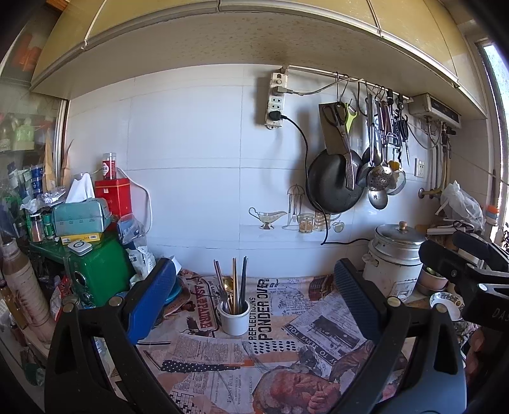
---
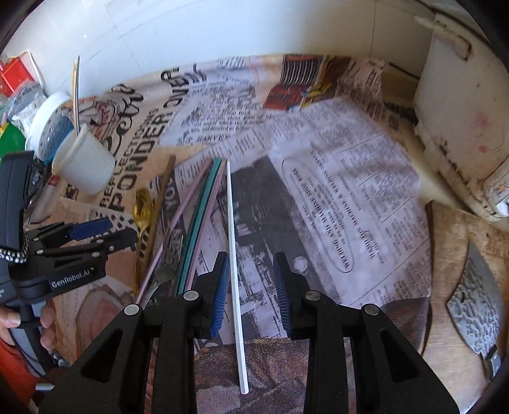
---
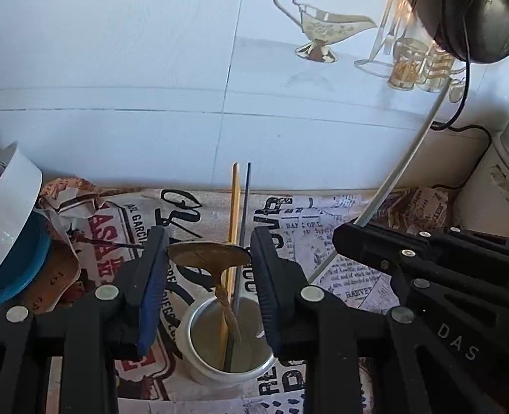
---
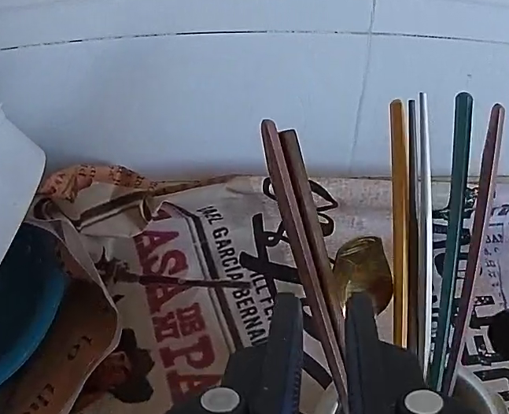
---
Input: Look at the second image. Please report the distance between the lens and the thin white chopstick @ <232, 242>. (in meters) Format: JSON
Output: {"result_m": 0.179}
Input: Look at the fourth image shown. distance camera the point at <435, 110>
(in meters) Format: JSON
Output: {"result_m": 0.342}
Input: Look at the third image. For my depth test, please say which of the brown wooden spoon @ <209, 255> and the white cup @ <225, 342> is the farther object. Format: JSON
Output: {"result": "white cup"}
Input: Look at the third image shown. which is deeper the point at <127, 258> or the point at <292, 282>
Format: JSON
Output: {"result": "point at <127, 258>"}
